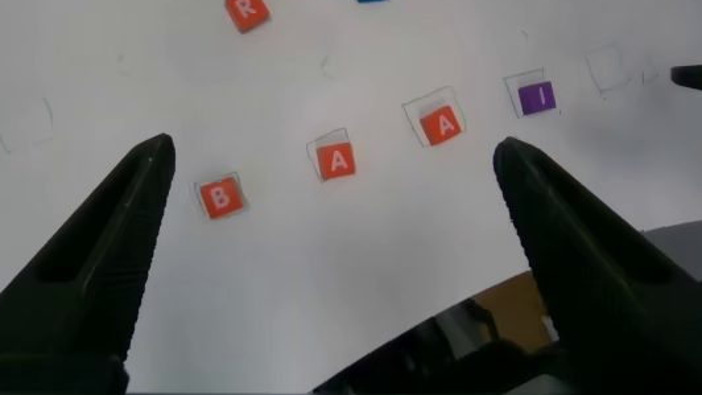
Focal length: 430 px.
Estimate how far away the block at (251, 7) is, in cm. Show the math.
True span ≈ 3.2 cm
Edges: (231, 18), (263, 2)
Apparent span = √((263 - 231)² + (18 - 2)²) = 36 px
Distance = focal length · true span / apparent span = 430 · 3.2 / 36 = 38.2 cm
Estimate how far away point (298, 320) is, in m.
0.391
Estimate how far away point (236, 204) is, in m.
0.372
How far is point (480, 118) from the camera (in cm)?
44.5
